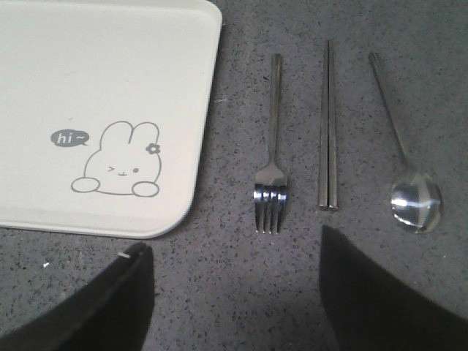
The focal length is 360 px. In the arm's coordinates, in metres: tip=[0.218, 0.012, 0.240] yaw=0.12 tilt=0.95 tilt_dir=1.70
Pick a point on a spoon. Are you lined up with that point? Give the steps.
Spoon: pixel (414, 194)
Spot straight below the gripper: (244, 335)
Error right in the image ≈ 0.130 m
Error up in the image ≈ 0.094 m
Image right, in the arm's axes = (cos(yaw), sin(yaw)) = (cos(0.12), sin(0.12)) = (0.993, 0.120)
Image up, in the arm's axes = (-sin(yaw), cos(yaw)) = (-0.120, 0.993)
Move = error right * image right + error up * image up = 0.130 * (0.993, 0.120) + 0.094 * (-0.120, 0.993) = (0.118, 0.109) m
Target = tip + move = (0.218, 0.012) + (0.118, 0.109) = (0.336, 0.121) m
Length of the move = sqrt(0.118^2 + 0.109^2) = 0.161 m
Lined up (within 0.02 m)? 0.161 >= 0.02, so no
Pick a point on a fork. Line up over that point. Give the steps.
Fork: pixel (270, 193)
Spot straight below the gripper: (244, 335)
Error right in the image ≈ 0.023 m
Error up in the image ≈ 0.095 m
Image right, in the arm's axes = (cos(yaw), sin(yaw)) = (cos(0.12), sin(0.12)) = (0.993, 0.120)
Image up, in the arm's axes = (-sin(yaw), cos(yaw)) = (-0.120, 0.993)
Move = error right * image right + error up * image up = 0.023 * (0.993, 0.120) + 0.095 * (-0.120, 0.993) = (0.011, 0.097) m
Target = tip + move = (0.218, 0.012) + (0.011, 0.097) = (0.229, 0.109) m
Length of the move = sqrt(0.011^2 + 0.097^2) = 0.098 m
Lined up to begin with (within 0.02 m)? 0.098 >= 0.02, so no
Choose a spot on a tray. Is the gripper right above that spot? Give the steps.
Tray: pixel (106, 80)
Spot straight below the gripper: (244, 335)
Error right in the image ≈ -0.122 m
Error up in the image ≈ 0.218 m
Image right, in the arm's axes = (cos(yaw), sin(yaw)) = (cos(0.12), sin(0.12)) = (0.993, 0.120)
Image up, in the arm's axes = (-sin(yaw), cos(yaw)) = (-0.120, 0.993)
Move = error right * image right + error up * image up = -0.122 * (0.993, 0.120) + 0.218 * (-0.120, 0.993) = (-0.147, 0.202) m
Target = tip + move = (0.218, 0.012) + (-0.147, 0.202) = (0.071, 0.214) m
Length of the move = sqrt((-0.147)^2 + 0.202^2) = 0.250 m
Lined up (within 0.02 m)? 0.250 >= 0.02, so no
